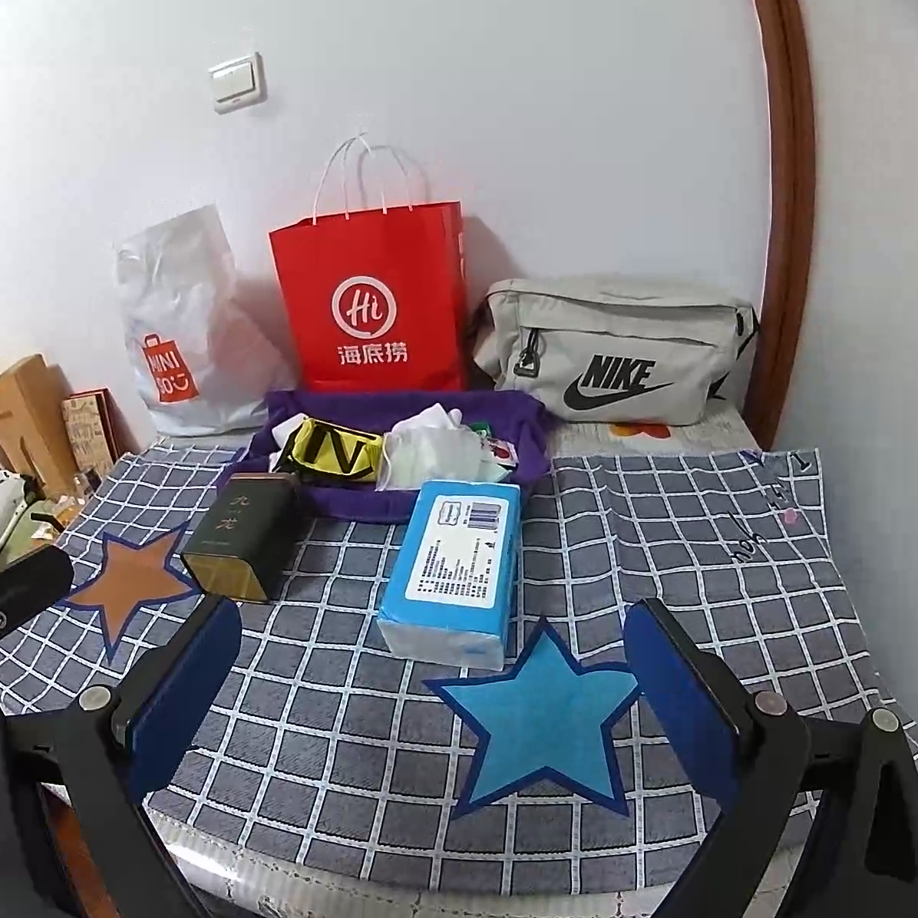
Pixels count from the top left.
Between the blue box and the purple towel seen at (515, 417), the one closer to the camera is the blue box.
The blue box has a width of 3.6 inches.
